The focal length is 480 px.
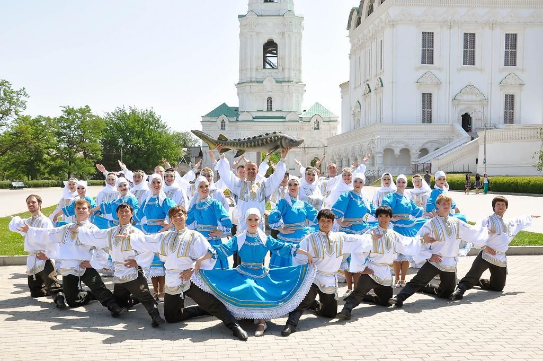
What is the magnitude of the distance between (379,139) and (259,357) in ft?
145

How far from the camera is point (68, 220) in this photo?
10578mm

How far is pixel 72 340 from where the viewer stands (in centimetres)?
587

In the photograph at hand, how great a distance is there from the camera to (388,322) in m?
6.65

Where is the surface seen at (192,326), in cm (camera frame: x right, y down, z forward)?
(-108, 198, 643)

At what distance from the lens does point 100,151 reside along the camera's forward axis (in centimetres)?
6444

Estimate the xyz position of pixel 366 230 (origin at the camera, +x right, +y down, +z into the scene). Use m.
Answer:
(1.70, 0.89, 8.48)

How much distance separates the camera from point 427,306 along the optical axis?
24.3ft

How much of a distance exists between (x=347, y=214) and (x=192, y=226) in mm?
2774

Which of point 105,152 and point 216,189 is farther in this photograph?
point 105,152

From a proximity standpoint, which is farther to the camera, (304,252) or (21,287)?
(21,287)

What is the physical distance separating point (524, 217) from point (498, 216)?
51cm

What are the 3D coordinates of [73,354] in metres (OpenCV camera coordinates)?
(-2.26, 1.98, 5.43)

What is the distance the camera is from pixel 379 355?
17.8 feet

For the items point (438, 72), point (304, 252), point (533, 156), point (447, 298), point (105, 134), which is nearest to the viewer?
point (304, 252)

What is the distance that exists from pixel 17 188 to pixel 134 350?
49.9 metres

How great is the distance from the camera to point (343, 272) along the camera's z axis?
8.45 meters

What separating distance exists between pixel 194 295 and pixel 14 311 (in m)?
2.86

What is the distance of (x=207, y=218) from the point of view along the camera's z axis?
7789mm

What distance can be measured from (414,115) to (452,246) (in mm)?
44215

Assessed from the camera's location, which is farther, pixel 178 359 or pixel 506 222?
pixel 506 222

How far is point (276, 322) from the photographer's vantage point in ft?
21.9

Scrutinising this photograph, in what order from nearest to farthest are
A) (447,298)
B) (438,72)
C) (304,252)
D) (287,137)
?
(304,252) → (447,298) → (287,137) → (438,72)
